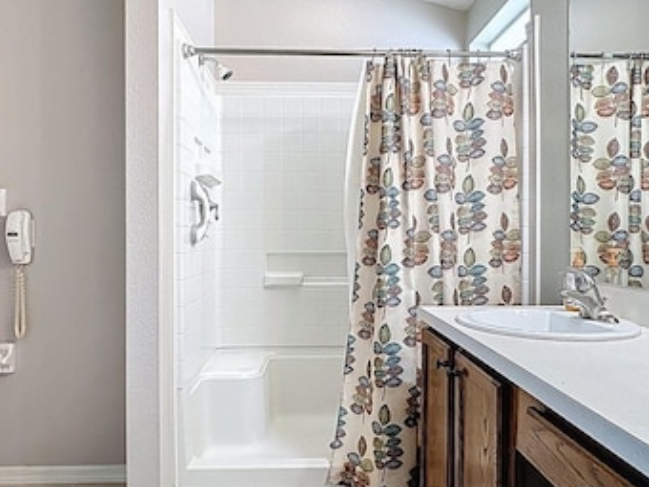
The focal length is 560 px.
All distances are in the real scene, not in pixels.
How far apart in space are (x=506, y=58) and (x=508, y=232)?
0.71m

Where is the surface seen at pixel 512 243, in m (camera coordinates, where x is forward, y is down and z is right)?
(2.24, 0.00, 0.75)

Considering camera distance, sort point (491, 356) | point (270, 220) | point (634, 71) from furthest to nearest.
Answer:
point (270, 220) > point (634, 71) > point (491, 356)

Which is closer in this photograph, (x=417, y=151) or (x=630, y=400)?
(x=630, y=400)

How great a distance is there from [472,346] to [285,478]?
1.18 metres

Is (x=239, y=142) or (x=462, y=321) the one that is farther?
(x=239, y=142)

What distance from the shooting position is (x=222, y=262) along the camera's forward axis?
3155 millimetres

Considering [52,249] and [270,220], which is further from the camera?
[270,220]

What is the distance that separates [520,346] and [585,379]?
30cm

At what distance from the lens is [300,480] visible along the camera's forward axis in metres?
2.28

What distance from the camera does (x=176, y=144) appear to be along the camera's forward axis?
7.18ft

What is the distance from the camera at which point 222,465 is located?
229cm

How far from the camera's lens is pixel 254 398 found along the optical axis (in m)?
2.58

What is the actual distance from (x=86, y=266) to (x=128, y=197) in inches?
23.8

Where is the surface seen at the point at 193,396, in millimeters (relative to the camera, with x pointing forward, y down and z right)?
(2380, 640, -549)

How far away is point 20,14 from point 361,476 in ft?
7.81

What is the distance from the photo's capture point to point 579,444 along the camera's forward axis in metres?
0.95

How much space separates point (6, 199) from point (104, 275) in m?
0.51

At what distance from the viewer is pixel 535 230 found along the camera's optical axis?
219cm

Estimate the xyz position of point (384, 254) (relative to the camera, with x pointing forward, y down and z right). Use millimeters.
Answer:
(2189, 42, 234)

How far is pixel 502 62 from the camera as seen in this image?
2.27 meters

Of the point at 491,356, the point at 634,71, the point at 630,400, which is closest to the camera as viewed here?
the point at 630,400

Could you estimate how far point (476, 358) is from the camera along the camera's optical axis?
147 cm
